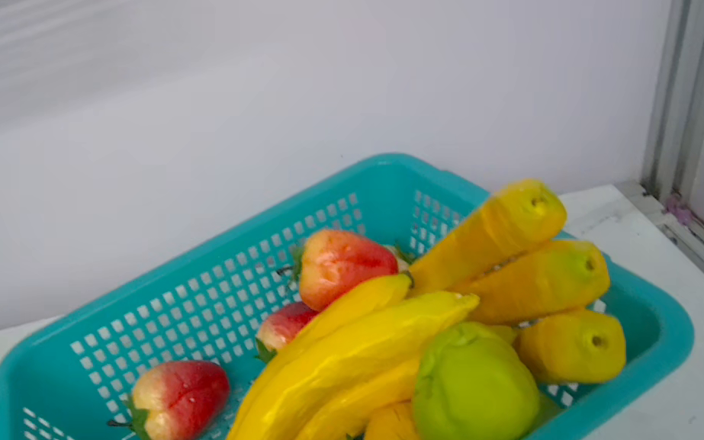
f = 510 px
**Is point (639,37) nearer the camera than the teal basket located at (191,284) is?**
No

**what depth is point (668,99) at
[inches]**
20.2

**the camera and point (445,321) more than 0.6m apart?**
No

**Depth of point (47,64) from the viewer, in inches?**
16.4

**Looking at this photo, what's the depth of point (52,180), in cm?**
46.8

